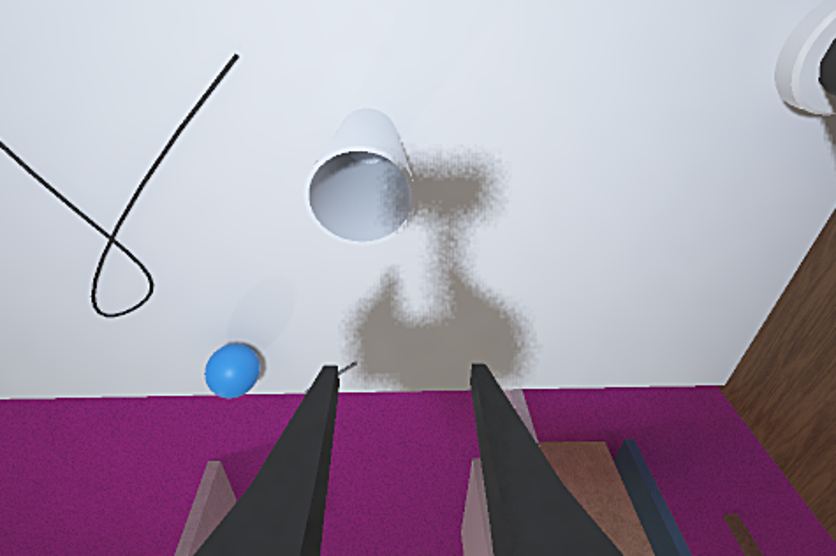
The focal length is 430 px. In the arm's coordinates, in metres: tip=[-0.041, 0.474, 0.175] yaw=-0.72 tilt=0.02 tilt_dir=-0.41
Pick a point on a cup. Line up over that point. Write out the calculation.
Cup: pixel (361, 182)
Going straight down, the gripper lands at: (397, 151)
Offset right in the picture ≈ -0.029 m
Offset up in the picture ≈ -0.040 m
Picture right, in the arm's axes = (cos(yaw), sin(yaw)) = (cos(-0.72), sin(-0.72)) = (0.752, -0.659)
Picture up, in the arm's axes = (-sin(yaw), cos(yaw)) = (0.659, 0.752)
Move = offset right · picture right + offset up · picture up = -0.029 · (0.752, -0.659) + (-0.040) · (0.659, 0.752) = (-0.048, -0.011) m
Target = tip + move = (-0.041, 0.474) + (-0.048, -0.011) = (-0.089, 0.463) m
Length of the move = √((-0.048)² + (-0.011)²) = 0.049 m
Lined up before moving (within 0.02 m)? 0.049 ≥ 0.02, so no
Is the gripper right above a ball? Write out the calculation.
Ball: pixel (233, 370)
Going straight down, the gripper lands at: (397, 151)
Offset right in the picture ≈ -0.174 m
Offset up in the picture ≈ -0.248 m
Picture right, in the arm's axes = (cos(yaw), sin(yaw)) = (cos(-0.72), sin(-0.72)) = (0.752, -0.659)
Picture up, in the arm's axes = (-sin(yaw), cos(yaw)) = (0.659, 0.752)
Move = offset right · picture right + offset up · picture up = -0.174 · (0.752, -0.659) + (-0.248) · (0.659, 0.752) = (-0.294, -0.072) m
Target = tip + move = (-0.041, 0.474) + (-0.294, -0.072) = (-0.335, 0.402) m
Length of the move = √((-0.294)² + (-0.072)²) = 0.303 m
Lined up (within 0.02 m)? 0.303 ≥ 0.02, so no
